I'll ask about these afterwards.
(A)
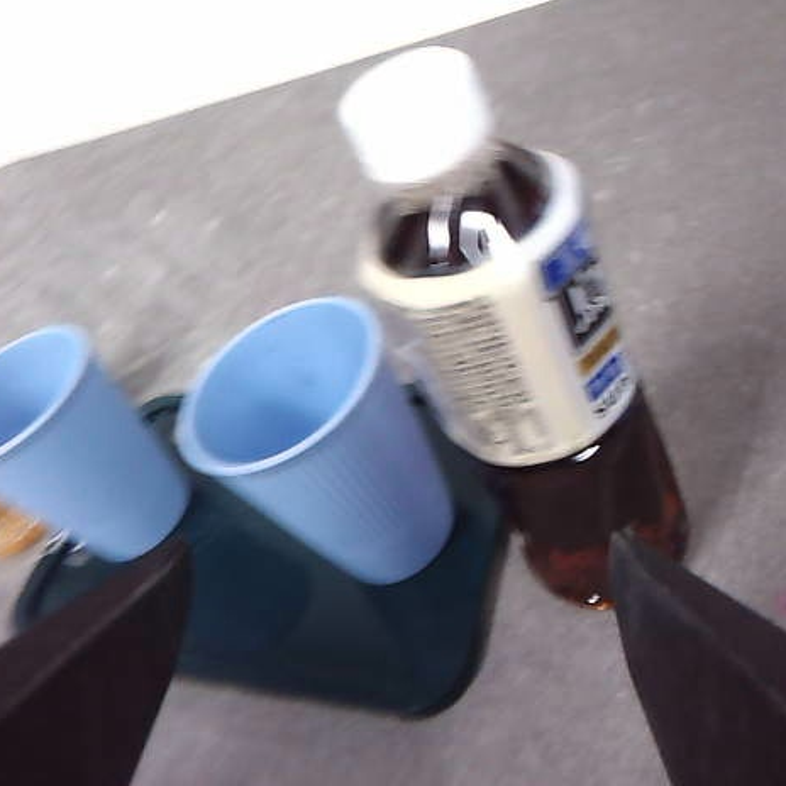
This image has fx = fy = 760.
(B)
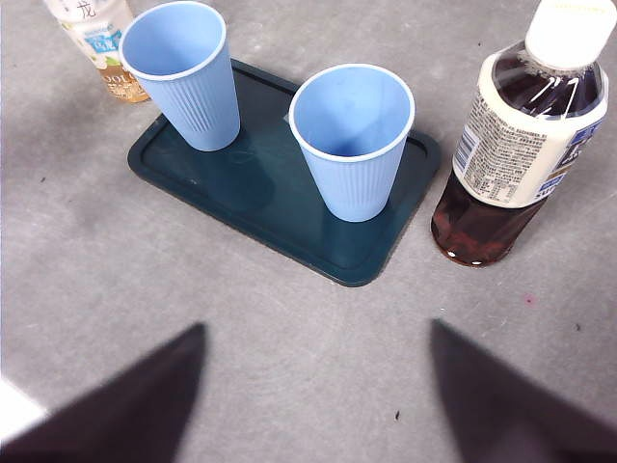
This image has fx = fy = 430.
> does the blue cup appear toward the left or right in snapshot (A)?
Left
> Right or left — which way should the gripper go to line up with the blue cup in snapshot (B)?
Left
